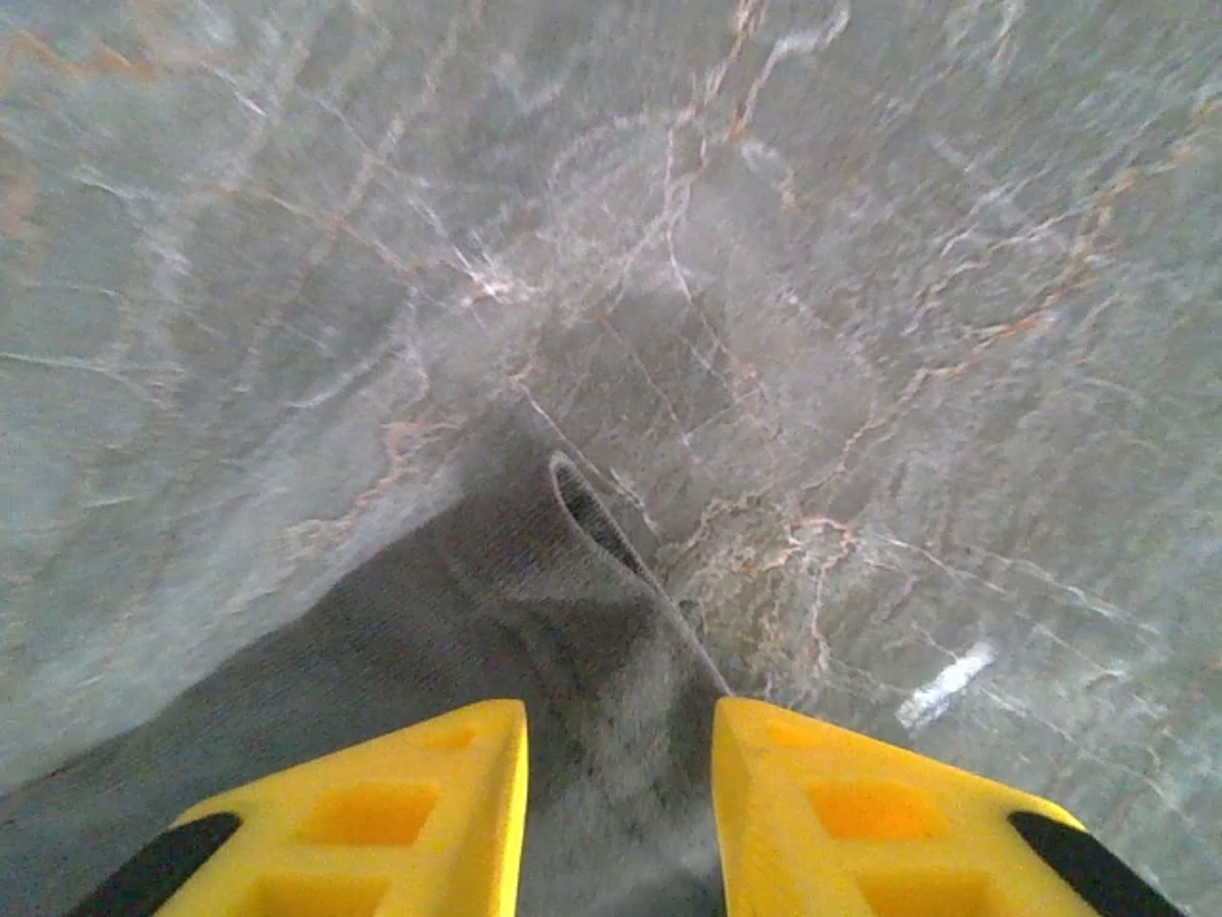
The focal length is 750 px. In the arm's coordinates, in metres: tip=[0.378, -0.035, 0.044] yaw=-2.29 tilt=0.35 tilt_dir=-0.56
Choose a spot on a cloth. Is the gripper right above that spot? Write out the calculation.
Cloth: at (524, 597)
Going straight down, the gripper lands at: (632, 643)
Offset right in the picture ≈ -0.018 m
Offset up in the picture ≈ 0.007 m
Picture right, in the arm's axes = (cos(yaw), sin(yaw)) = (cos(-2.29), sin(-2.29)) = (-0.659, -0.752)
Picture up, in the arm's axes = (-sin(yaw), cos(yaw)) = (0.752, -0.659)
Move = offset right * picture right + offset up * picture up = -0.018 * (-0.659, -0.752) + 0.007 * (0.752, -0.659) = (0.017, 0.009) m
New position = tip + move = (0.378, -0.035) + (0.017, 0.009) = (0.395, -0.026) m
Length of the move = sqrt(0.017^2 + 0.009^2) = 0.019 m
Lined up (within 0.02 m)? 0.019 < 0.02, so yes
